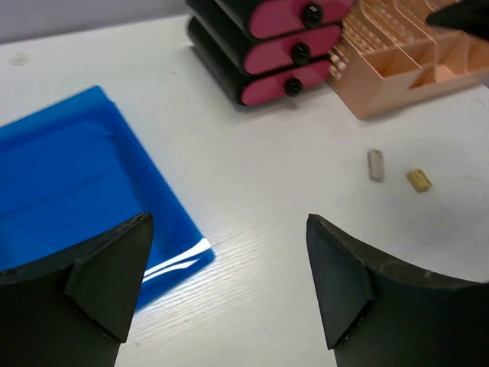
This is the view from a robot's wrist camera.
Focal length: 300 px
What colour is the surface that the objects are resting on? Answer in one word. White
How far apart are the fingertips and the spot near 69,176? 0.327 m from the fingertips.
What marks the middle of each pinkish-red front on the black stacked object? A round black knob
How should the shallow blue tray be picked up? Grip it by its raised rim and keep it level as you lift.
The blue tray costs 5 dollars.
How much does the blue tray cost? 5 dollars
